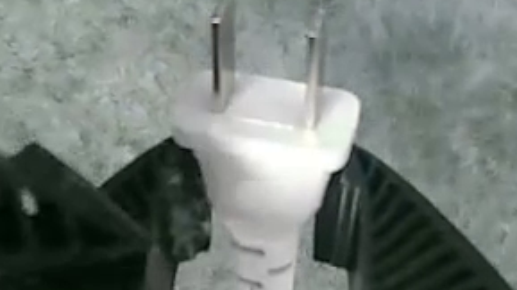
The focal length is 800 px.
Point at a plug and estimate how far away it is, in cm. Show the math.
Location: (267, 136)
Edges: (174, 116), (328, 179)
Size in pixels = sqrt((328 - 174)**2 + (179 - 116)**2) = 166 px
Real size ~ 2.4 cm
Depth = focal length * real size / size in pixels = 800 * 2.4 / 166 = 11.6 cm
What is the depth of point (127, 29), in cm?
18.8
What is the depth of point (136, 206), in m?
0.110
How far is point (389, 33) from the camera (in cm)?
19.2
